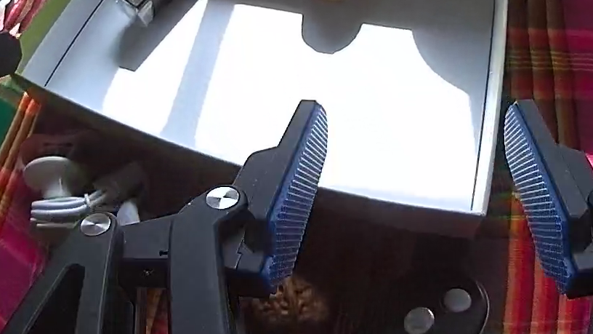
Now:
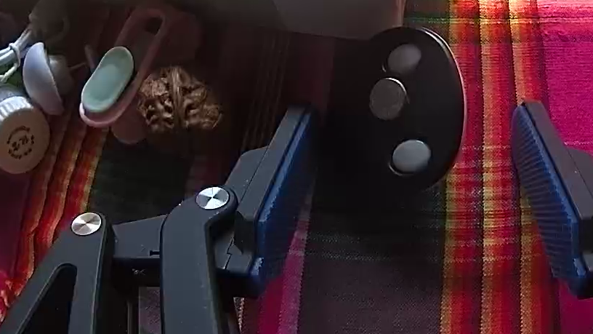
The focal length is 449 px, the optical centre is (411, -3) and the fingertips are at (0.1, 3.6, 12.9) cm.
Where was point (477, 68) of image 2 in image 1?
[530, 261]
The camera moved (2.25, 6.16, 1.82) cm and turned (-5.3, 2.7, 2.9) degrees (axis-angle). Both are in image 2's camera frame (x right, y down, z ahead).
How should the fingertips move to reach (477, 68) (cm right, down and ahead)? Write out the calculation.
Match in image 1: (530, 261)
Lens distortion: too large to triangulate
Estimated depth: about 13.6 cm
Right of the camera = (x - centre x) * depth / focal length = (477 - 411) * 13.6 / 449 = 2.0 cm
Down from the camera = (y - centre y) * depth / focal length = (68 - (-3)) * 13.6 / 449 = 2.2 cm
From the fingertips = (right, down, depth) - fingertips = (2.0, 2.2, 13.6) - (0.1, 3.6, 12.9) = (1.9, -1.4, 0.7) cm
If I closed now, would that point be between the fingertips? maybe
